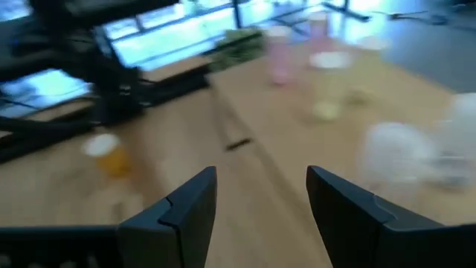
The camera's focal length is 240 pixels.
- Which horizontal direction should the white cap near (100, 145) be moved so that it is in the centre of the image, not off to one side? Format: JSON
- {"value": "right"}
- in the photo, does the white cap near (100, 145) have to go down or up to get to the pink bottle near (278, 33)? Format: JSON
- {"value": "up"}
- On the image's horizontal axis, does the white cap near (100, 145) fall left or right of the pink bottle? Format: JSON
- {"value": "left"}
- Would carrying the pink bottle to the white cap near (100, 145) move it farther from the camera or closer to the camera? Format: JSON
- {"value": "farther"}
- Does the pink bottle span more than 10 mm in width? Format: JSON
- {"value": true}
